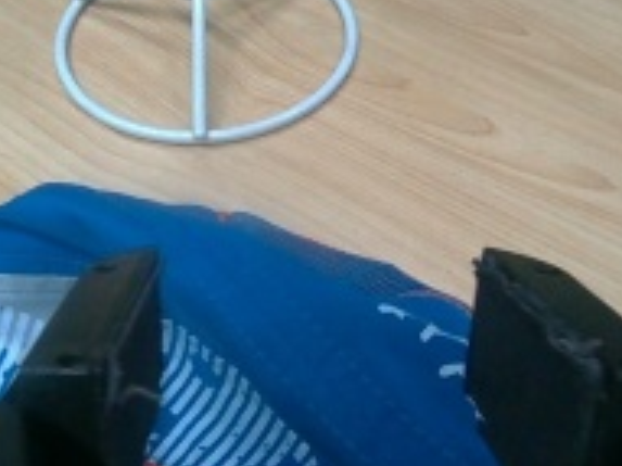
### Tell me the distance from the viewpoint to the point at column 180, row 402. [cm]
18.0 cm

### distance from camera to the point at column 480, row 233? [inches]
10.7 in

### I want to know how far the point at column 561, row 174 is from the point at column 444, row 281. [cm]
7.2 cm

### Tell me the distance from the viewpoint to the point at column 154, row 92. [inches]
12.1 in

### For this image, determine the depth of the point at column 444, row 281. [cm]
25.8 cm

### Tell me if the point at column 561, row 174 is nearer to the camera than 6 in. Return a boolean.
False

